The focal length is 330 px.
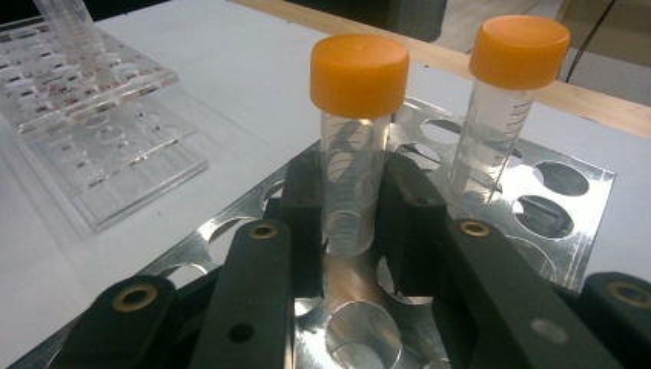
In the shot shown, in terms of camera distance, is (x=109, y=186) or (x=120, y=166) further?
(x=109, y=186)

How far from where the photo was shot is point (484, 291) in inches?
2.17

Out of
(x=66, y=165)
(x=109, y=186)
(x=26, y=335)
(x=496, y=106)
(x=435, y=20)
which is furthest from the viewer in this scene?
(x=435, y=20)

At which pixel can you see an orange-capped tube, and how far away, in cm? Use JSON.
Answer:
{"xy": [353, 146], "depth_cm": 7.1}

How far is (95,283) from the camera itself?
0.573ft

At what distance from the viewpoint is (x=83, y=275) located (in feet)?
0.582

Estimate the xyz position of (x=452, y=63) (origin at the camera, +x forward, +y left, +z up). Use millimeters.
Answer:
(393, -150, 142)

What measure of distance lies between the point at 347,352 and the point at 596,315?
5.2 cm

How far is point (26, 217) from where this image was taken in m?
0.206

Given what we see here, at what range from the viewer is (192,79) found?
32.9cm

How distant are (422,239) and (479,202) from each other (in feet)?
0.168

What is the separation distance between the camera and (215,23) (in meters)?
0.431

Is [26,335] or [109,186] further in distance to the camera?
[109,186]

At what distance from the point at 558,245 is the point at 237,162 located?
7.78 inches

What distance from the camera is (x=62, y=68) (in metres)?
0.199

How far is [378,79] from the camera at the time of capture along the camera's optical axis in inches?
2.33

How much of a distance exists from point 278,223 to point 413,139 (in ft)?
0.294

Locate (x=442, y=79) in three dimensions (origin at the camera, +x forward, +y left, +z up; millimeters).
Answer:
(327, -116, 103)
